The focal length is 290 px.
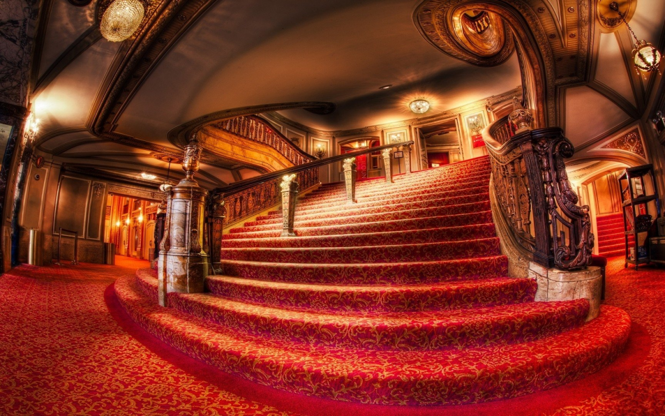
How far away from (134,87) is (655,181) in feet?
32.9

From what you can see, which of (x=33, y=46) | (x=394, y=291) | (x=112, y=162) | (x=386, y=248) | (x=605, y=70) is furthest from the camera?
(x=112, y=162)

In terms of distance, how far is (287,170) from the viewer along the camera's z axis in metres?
4.14

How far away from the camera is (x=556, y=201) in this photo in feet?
6.89

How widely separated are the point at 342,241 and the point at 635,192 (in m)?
7.45

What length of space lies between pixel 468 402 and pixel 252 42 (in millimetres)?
5519

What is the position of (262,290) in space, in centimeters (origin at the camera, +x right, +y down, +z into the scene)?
(-57, 66, 233)

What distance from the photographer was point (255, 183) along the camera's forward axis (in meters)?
3.53

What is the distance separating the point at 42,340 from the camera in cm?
197

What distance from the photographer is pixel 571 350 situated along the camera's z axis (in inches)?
55.9

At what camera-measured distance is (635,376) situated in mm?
1396

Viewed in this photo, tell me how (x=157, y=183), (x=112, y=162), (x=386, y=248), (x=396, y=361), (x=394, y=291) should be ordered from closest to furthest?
(x=396, y=361)
(x=394, y=291)
(x=386, y=248)
(x=112, y=162)
(x=157, y=183)

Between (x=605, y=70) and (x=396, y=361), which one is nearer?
(x=396, y=361)

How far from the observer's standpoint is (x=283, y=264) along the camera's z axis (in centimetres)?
278

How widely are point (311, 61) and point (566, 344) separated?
679 centimetres

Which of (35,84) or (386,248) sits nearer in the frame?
(386,248)

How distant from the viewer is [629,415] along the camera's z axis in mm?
1107

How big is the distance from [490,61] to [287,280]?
8.94 meters

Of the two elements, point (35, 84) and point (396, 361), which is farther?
point (35, 84)

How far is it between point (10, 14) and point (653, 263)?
10.6m

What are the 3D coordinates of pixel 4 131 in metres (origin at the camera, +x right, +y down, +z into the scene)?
(-4.92, -1.15, 4.34)

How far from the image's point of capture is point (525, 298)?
6.57 feet

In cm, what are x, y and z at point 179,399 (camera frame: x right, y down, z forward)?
(-71, 89, 135)
